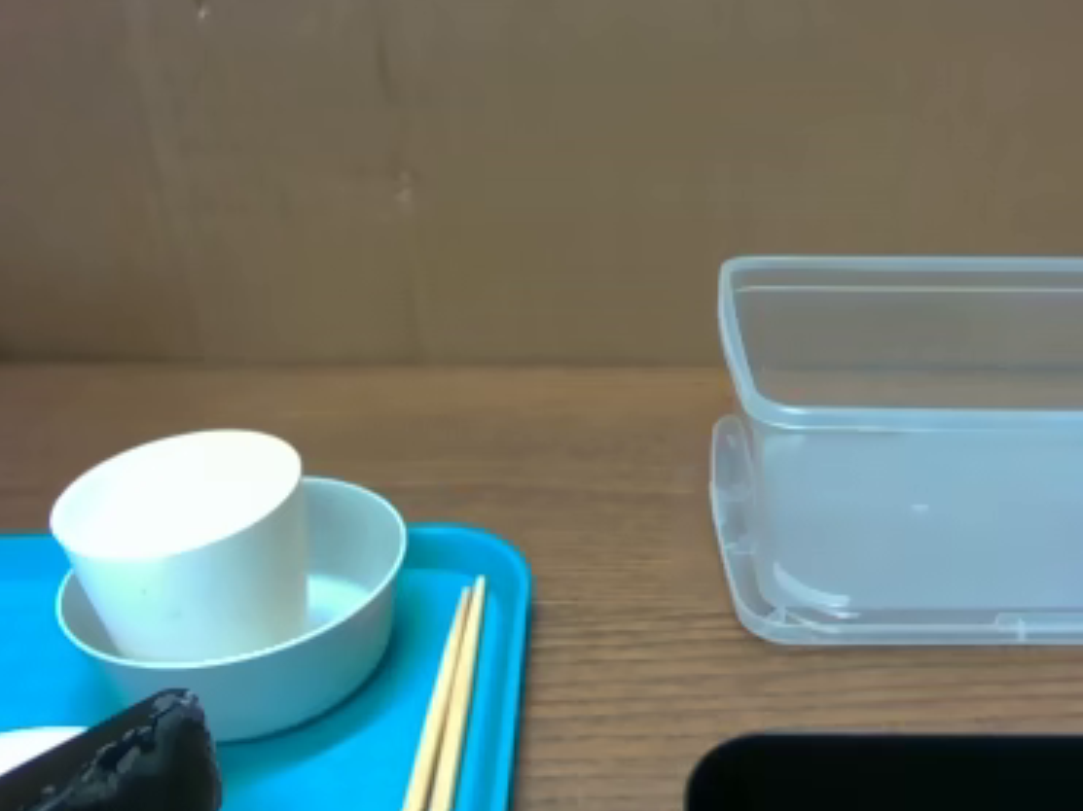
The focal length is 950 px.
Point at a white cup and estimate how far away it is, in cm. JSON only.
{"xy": [182, 517], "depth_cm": 31.3}
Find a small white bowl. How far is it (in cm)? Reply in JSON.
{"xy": [278, 687], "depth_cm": 32.3}
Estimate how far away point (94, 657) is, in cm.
30.9
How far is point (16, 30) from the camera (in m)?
0.545
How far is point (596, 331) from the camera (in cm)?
63.4
